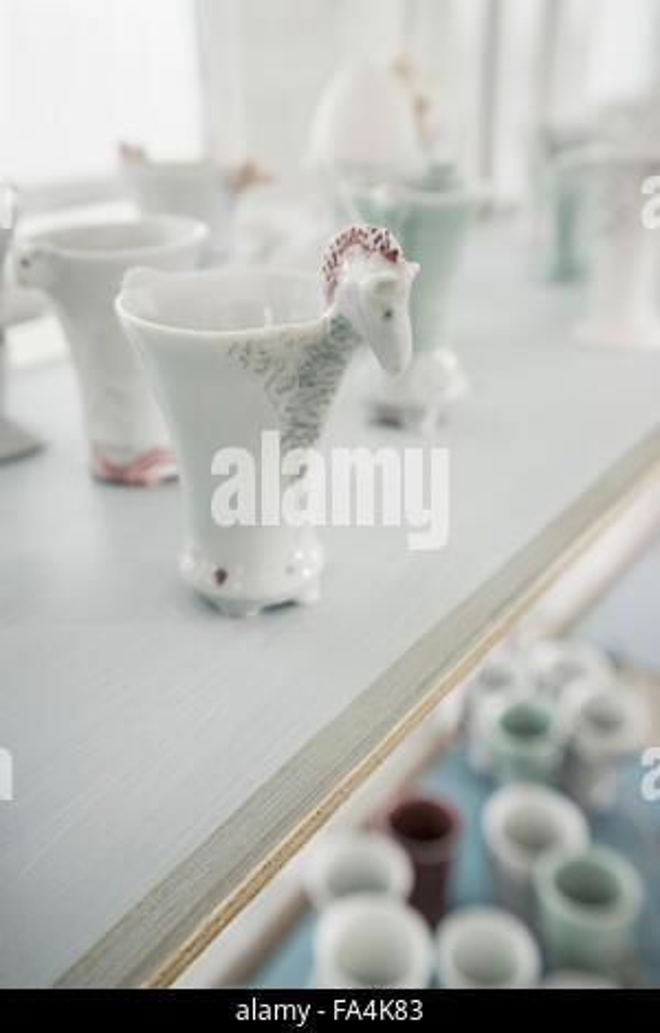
<question>In person, which is bigger, the dark red cup seen at (425,845) or the small porcelain figurine seen at (260,390)?</question>
<answer>the small porcelain figurine</answer>
<question>Would the mint green cup seen at (588,908) go between two walls 0.03 m apart?</question>
<answer>no</answer>
<question>Does the blurred white vase seen at (372,946) surpass 0.02 m in width?</question>
<answer>yes</answer>
<question>Measure the width of the small white cup seen at (529,838) from the image. [m] No need to be exact.</question>
<answer>0.05 m</answer>
